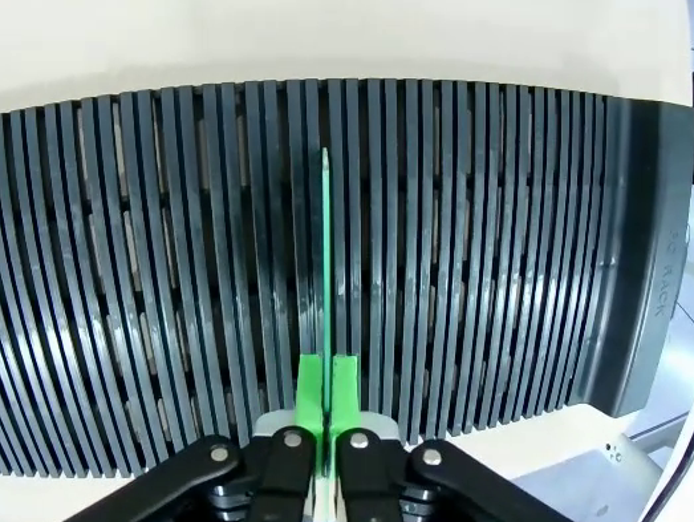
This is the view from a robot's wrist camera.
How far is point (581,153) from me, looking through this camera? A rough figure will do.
~21 cm

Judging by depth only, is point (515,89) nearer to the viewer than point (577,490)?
yes

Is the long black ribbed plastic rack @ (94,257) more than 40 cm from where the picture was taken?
no

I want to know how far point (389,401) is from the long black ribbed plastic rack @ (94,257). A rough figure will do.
~15 cm

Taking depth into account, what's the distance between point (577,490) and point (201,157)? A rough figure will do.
~215 cm

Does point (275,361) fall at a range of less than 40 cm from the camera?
yes

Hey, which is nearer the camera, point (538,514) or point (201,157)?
point (538,514)

